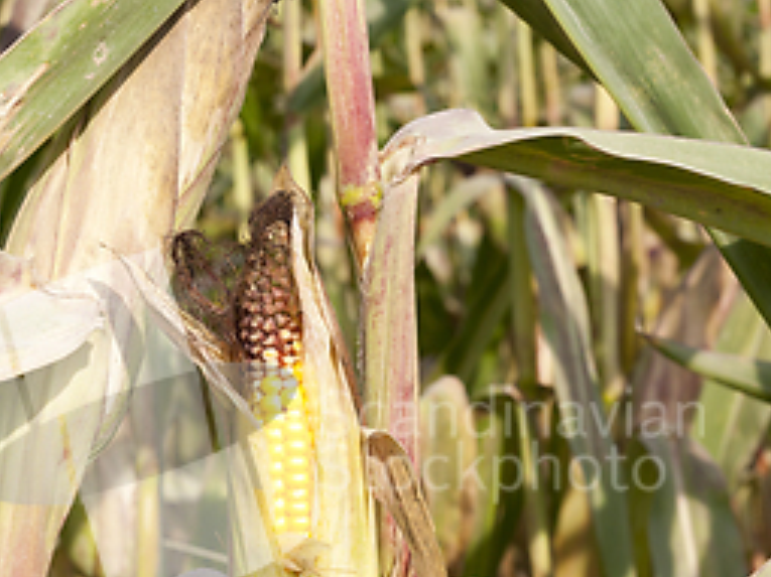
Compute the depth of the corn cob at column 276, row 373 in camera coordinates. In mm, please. About 560 mm.
